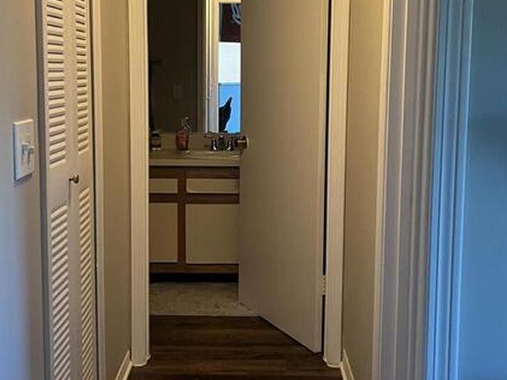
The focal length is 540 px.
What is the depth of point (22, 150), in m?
1.188
